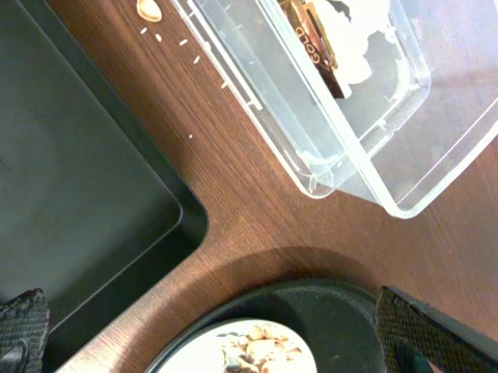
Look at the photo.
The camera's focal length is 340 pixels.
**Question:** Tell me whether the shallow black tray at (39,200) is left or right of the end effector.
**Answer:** Confirmed: left.

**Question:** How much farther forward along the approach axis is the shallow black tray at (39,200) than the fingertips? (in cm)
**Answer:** 14.7 centimeters more.

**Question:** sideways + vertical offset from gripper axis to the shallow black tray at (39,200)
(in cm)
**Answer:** Move the gripper 12.9 centimeters to the left and 4.6 centimeters down.

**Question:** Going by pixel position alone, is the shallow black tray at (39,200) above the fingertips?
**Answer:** Yes.

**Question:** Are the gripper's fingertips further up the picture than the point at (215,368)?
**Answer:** Yes.

